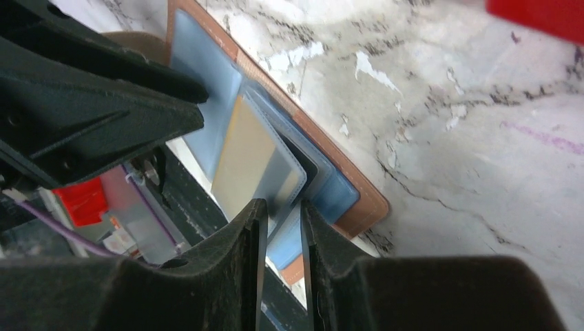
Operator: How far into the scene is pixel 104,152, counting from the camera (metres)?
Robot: I'd say 0.158 m.
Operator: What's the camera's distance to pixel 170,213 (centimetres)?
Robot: Looks like 35.5 cm.
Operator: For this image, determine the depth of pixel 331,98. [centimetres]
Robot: The camera is 12.0 cm from pixel 331,98.
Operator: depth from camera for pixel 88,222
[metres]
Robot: 0.730 m.
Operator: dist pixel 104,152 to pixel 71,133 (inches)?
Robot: That's roughly 0.8 in.
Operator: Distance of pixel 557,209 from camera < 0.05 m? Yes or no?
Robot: no
